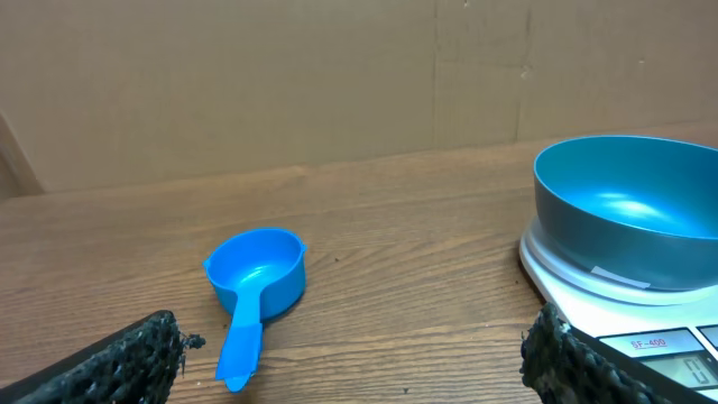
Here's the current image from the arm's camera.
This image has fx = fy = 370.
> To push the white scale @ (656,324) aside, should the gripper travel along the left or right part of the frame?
right
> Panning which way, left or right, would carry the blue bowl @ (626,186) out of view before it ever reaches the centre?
left
